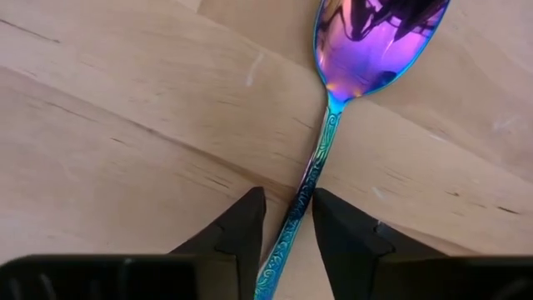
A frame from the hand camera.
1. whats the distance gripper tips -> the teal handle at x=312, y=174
1.6 cm.
